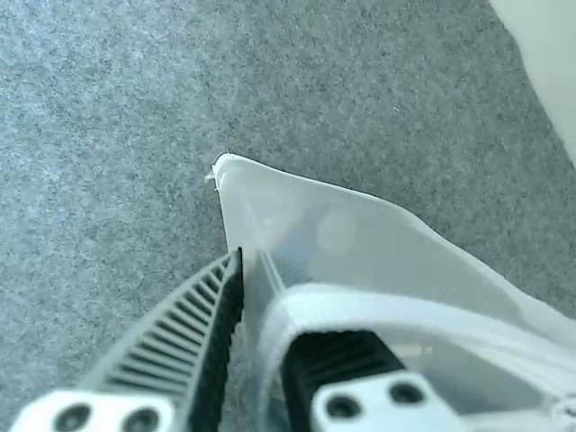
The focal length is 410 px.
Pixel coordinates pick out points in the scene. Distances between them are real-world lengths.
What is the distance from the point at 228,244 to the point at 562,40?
35.7 cm

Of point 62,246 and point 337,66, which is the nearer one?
point 62,246

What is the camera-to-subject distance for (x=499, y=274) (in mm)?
351

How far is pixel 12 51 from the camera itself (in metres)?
0.256

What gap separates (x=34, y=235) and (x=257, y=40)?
0.201m

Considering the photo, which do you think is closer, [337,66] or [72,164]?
[72,164]

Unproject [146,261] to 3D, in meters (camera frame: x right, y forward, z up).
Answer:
(-0.095, 0.275, -0.028)

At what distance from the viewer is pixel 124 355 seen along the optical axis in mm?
87

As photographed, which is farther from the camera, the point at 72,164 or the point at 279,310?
the point at 72,164

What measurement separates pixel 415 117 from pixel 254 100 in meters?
0.134

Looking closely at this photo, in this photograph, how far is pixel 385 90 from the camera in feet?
1.073

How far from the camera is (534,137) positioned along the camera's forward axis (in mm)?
365

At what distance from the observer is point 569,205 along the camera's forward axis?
0.374 meters

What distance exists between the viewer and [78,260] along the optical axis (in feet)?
0.868

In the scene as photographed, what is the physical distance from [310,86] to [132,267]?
0.183 metres

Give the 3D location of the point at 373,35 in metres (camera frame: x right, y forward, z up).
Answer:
(0.068, 0.326, 0.147)

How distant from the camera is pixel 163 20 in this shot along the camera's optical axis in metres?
0.281
